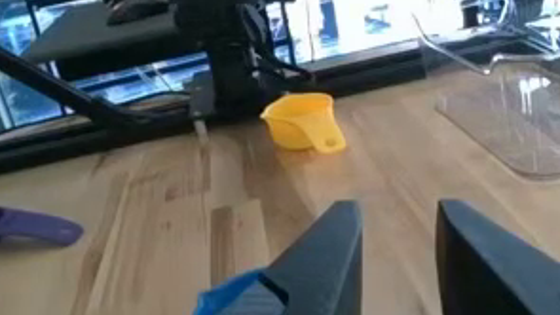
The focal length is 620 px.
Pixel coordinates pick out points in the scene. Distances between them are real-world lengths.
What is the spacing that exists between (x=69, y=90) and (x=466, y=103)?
0.460 m

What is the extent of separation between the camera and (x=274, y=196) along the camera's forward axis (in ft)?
1.816

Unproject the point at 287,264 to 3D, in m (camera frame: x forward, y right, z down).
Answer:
(0.080, 0.001, 0.014)

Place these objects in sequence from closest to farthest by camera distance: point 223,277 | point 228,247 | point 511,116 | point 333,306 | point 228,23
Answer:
point 333,306, point 223,277, point 228,247, point 511,116, point 228,23

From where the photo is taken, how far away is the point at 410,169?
1.778ft

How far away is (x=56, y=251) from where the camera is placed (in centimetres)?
54.9

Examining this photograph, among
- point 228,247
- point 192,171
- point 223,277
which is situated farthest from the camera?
point 192,171

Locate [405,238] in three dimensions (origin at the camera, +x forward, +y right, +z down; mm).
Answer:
(446, 92, 59)

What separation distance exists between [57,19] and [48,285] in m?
1.016

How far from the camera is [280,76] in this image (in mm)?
774

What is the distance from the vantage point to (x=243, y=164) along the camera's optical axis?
63.5 cm

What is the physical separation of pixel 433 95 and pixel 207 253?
0.346 meters

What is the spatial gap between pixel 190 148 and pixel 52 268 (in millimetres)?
225

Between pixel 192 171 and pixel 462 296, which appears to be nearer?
pixel 462 296

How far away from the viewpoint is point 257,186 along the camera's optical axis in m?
0.582

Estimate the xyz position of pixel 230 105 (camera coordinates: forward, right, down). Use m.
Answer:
(0.754, -0.057, -0.064)

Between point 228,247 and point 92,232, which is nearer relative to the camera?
point 228,247

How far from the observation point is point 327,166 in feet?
1.929

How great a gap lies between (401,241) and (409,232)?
0.040ft

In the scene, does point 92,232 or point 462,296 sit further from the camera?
point 92,232

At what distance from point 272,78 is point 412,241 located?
0.375m

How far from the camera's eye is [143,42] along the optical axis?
1106 millimetres

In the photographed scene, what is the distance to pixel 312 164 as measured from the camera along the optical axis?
1.969ft
